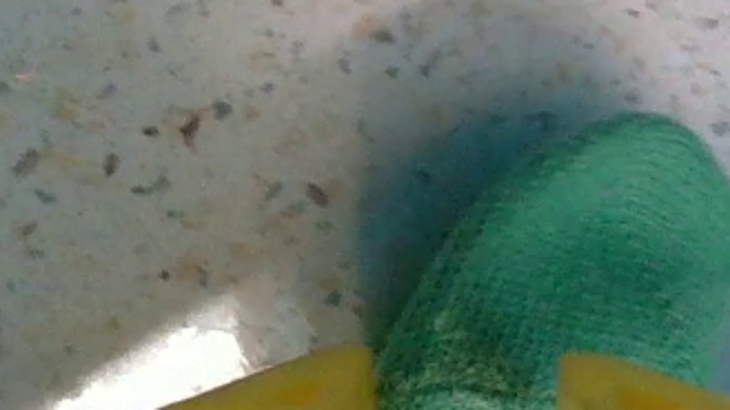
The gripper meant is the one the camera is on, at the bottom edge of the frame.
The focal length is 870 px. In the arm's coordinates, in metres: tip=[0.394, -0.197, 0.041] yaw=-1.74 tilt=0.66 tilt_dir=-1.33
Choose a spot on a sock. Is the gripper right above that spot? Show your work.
Sock: at (609, 249)
Going straight down, the gripper lands at: (428, 367)
Error right in the image ~ 0.027 m
Error up in the image ~ 0.008 m
Image right, in the arm's axes = (cos(yaw), sin(yaw)) = (cos(-1.74), sin(-1.74)) = (-0.168, -0.986)
Image up, in the arm's axes = (-sin(yaw), cos(yaw)) = (0.986, -0.168)
Move = error right * image right + error up * image up = 0.027 * (-0.168, -0.986) + 0.008 * (0.986, -0.168) = (0.003, -0.028) m
New position = tip + move = (0.394, -0.197) + (0.003, -0.028) = (0.397, -0.225) m
Distance to move = sqrt(0.003**2 + (-0.028)**2) = 0.028 m
Lined up (within 0.02 m)? 0.028 >= 0.02, so no
